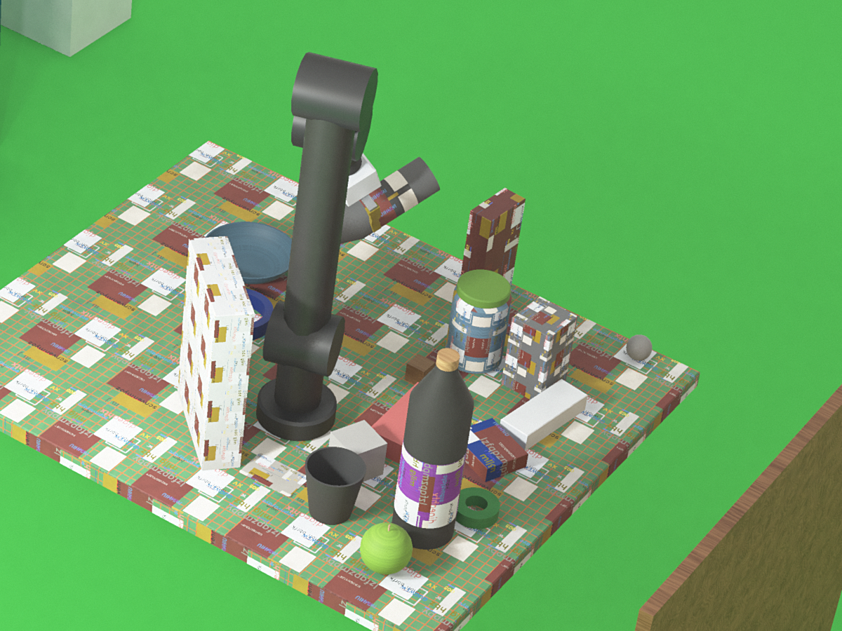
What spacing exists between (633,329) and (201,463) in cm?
193.5

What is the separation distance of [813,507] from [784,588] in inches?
5.25

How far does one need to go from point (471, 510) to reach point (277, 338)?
36.5 cm

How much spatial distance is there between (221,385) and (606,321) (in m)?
1.994

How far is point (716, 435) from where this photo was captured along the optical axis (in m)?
5.573

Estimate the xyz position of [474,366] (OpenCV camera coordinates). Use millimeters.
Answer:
(80, 76, 4260)

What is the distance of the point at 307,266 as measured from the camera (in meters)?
3.952

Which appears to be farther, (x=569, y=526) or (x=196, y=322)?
(x=569, y=526)

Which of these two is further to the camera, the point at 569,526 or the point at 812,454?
the point at 569,526

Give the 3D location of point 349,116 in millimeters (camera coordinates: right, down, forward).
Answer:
(-95, -264, 3793)

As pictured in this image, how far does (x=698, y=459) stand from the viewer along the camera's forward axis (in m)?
5.509

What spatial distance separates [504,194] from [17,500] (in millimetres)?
1326

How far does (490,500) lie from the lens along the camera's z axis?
402.3 cm

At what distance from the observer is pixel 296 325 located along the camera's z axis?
4012 millimetres

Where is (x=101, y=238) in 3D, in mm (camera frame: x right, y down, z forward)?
(-497, -121, 4442)

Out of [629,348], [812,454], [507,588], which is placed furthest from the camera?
[507,588]

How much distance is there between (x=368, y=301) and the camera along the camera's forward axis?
4389mm

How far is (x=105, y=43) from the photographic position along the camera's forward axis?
643.7 centimetres

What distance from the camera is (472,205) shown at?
20.002ft

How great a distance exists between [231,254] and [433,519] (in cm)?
46.4

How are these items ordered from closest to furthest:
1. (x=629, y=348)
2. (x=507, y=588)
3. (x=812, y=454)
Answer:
(x=812, y=454), (x=629, y=348), (x=507, y=588)

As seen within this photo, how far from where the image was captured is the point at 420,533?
12.918 ft
